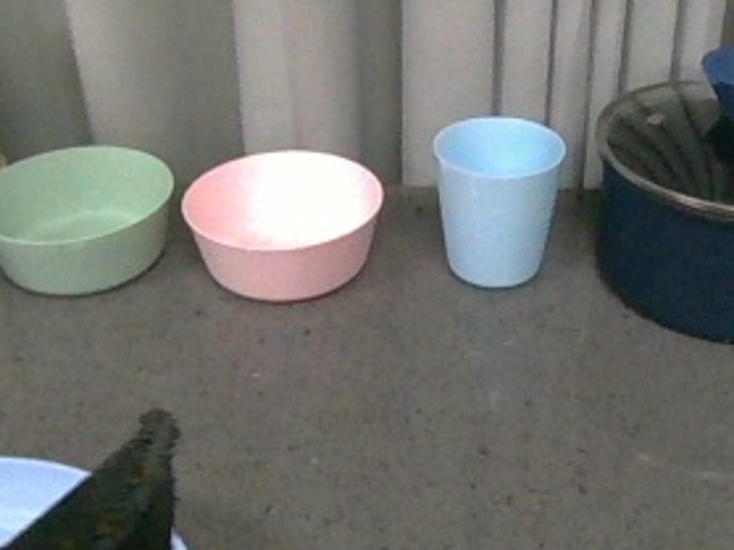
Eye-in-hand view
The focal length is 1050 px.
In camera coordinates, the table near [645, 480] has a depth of 47.8 centimeters.
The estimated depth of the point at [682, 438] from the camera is 50.3 centimeters.
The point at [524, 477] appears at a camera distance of 48.3 centimeters.
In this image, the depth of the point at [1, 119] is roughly 73.9 centimeters.
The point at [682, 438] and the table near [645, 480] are 3.8 centimeters apart.
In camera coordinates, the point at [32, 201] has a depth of 67.0 centimeters.
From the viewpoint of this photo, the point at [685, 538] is 44.5 centimeters away.
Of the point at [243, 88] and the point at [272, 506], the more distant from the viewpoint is the point at [243, 88].
